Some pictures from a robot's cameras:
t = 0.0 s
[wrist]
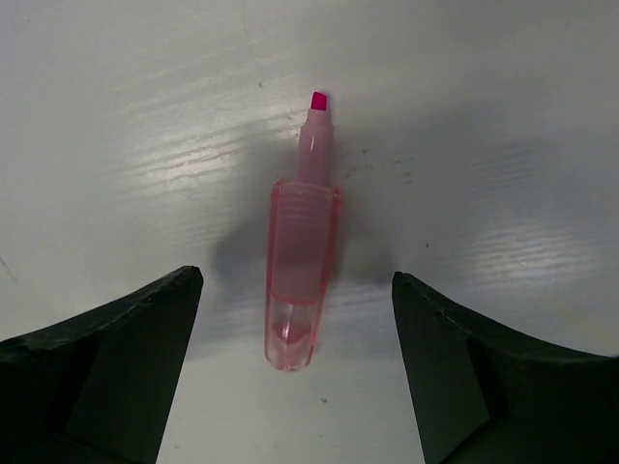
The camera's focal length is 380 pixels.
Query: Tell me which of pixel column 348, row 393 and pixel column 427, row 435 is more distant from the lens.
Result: pixel column 348, row 393
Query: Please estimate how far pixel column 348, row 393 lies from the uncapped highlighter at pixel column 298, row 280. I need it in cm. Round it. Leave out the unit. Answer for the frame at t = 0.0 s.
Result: 7
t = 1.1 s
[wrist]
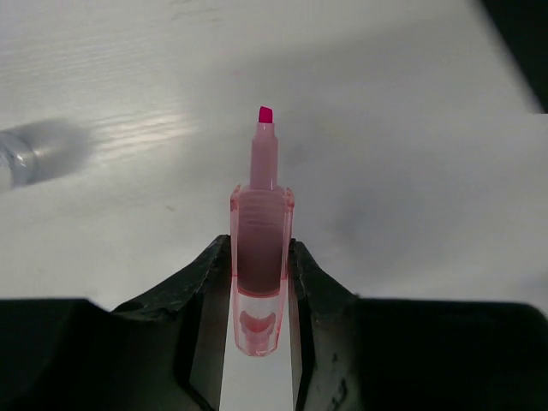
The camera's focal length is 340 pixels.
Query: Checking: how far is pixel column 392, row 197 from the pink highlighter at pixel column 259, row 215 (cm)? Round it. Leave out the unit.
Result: 15
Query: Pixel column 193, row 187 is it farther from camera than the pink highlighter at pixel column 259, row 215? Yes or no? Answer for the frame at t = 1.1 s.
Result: yes
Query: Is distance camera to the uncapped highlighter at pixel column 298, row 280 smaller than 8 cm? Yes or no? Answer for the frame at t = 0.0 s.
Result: no
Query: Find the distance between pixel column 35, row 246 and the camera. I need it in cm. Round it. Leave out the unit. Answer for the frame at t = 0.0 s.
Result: 17
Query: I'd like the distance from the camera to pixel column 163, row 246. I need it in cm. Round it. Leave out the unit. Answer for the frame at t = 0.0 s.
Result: 16
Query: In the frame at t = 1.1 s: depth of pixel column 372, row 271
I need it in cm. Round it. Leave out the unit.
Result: 26
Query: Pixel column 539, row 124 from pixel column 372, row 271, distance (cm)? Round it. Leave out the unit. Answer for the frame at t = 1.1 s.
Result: 17
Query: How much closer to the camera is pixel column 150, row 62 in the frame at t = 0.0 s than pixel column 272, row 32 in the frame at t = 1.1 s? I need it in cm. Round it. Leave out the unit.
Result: 6
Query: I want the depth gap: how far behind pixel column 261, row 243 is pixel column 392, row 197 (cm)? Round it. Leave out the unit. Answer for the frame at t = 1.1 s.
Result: 11
